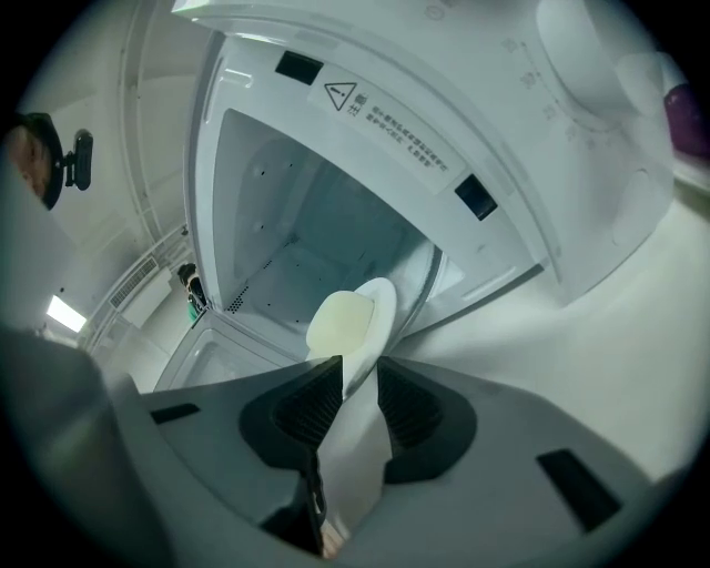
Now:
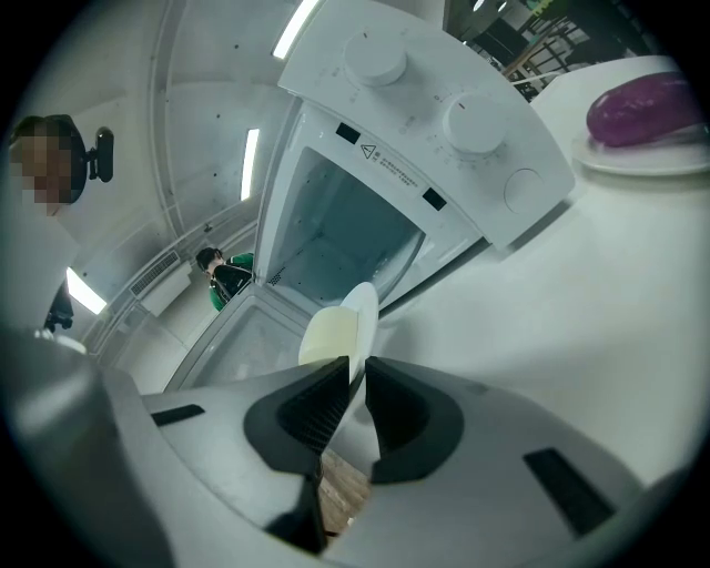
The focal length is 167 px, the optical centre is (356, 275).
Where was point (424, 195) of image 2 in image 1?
[458, 189]
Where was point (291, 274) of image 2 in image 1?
[256, 295]
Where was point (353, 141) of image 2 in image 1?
[309, 80]
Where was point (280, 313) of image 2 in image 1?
[244, 348]
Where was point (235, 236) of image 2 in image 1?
hidden
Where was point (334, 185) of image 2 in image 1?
[306, 178]
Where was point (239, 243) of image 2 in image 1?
hidden
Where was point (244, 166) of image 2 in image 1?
hidden
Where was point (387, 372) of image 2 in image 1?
on the gripper
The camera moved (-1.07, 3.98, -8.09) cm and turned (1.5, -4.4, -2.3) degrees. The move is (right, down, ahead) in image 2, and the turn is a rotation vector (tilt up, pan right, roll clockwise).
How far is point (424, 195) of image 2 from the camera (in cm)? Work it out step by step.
In image 1: (458, 189)
Lens distortion: too large to triangulate
Depth ~ 14.3 cm
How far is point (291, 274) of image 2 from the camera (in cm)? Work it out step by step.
In image 1: (256, 295)
Lens distortion: too large to triangulate
Depth ~ 37.8 cm
